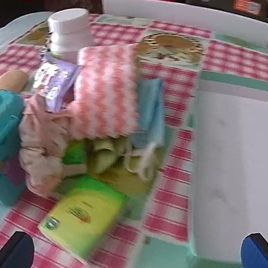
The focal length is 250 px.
Please tell me whether the green tissue pack at <87, 215> or the pink-and-white striped cloth at <109, 90> is farther from the camera. -> The pink-and-white striped cloth
Grasp planning: width of the pink-and-white striped cloth at <109, 90> (inches)? -> About 2.3 inches
Tell me how far into the scene the white bottle at <70, 31> sits, measured from the camera. Measure in inches. -> About 10.4 inches
If you measured straight from the blue face mask at <151, 114> to the white bottle at <70, 31> with a ruler, what would you get (inches)? -> About 5.7 inches
